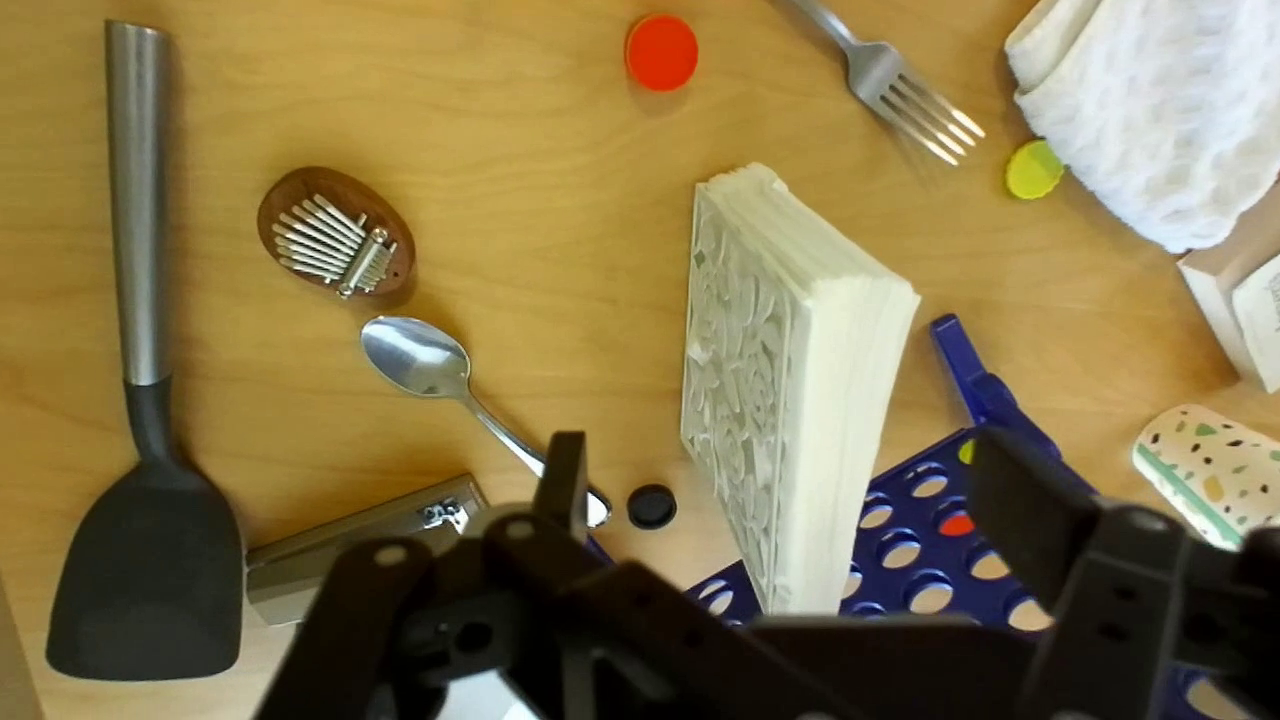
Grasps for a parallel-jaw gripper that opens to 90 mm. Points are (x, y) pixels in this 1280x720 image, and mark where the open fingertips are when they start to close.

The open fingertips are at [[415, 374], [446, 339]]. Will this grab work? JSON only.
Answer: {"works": false, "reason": "too_narrow"}

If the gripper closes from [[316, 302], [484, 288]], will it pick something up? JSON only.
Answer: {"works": false, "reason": "slips"}

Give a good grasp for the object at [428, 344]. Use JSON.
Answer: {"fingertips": [[395, 397], [467, 316]]}

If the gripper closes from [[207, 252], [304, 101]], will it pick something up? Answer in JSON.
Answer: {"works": false, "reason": "slips"}

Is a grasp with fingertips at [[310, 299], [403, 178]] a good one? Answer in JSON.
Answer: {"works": true}

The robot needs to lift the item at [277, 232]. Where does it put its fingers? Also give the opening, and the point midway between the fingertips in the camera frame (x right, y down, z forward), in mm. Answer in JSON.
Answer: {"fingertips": [[308, 289], [380, 170]], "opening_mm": 72, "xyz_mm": [-144, -64, 353]}

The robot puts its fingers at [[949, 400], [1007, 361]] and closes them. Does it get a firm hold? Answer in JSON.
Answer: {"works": true}

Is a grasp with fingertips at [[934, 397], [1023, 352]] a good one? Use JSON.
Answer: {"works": true}

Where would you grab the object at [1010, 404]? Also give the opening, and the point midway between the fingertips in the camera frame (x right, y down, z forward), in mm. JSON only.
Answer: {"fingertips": [[943, 397], [1010, 355]], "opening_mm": 45, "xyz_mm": [198, 7, 436]}

